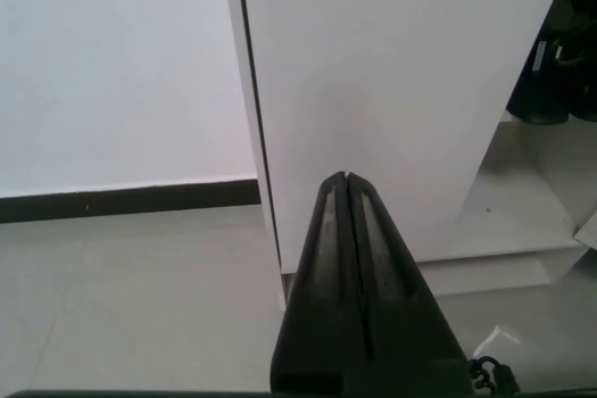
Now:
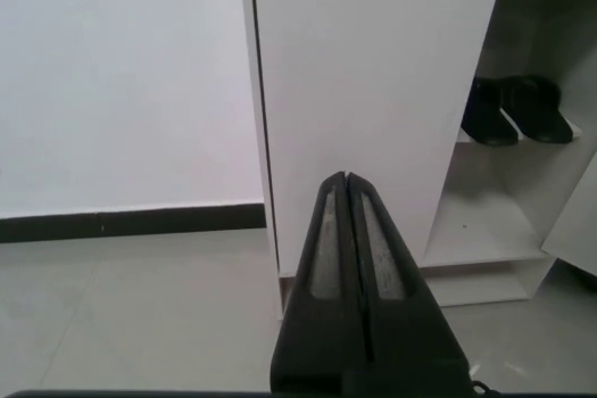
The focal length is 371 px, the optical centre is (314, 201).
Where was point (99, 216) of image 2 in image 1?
[81, 196]
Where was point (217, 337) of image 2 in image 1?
[215, 330]
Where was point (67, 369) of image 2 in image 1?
[56, 366]
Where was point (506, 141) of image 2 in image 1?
[552, 120]
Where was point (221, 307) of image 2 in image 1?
[218, 296]
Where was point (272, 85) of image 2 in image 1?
[264, 63]
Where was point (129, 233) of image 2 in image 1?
[116, 213]
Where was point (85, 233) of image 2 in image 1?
[68, 213]
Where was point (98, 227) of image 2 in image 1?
[81, 207]
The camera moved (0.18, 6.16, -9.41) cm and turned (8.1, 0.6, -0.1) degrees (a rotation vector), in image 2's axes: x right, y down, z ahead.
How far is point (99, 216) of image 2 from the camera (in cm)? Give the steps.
Same point in image 1: (81, 196)
Lens distortion: small
With the camera's turn undone = (81, 196) rotated by (-8.1, -0.6, 0.1) degrees = (74, 248)
Disparity in y = 248 - 216 = 32 px
Pixels from centre = 248 - 201 = 47 px
Depth = (focal length * move down - pixels from centre * move ahead) / disparity = (371 * 6.16 - 47 * (-9.41)) / 32 = (2285.36 - (-442.27)) / 32 = 2727.63 / 32 = 85.2 cm
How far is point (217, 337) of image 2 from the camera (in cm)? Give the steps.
Same point in image 1: (215, 330)
Lens distortion: small
With the camera's turn undone = (215, 330) rotated by (-8.1, -0.6, 0.1) degrees = (204, 393)
Disparity in y = 393 - 337 = 56 px
Pixels from centre = 393 - 201 = 192 px
Depth = (focal length * move down - pixels from centre * move ahead) / disparity = (371 * 6.16 - 192 * (-9.41)) / 56 = (2285.36 - (-1806.72)) / 56 = 4092.08 / 56 = 73.1 cm
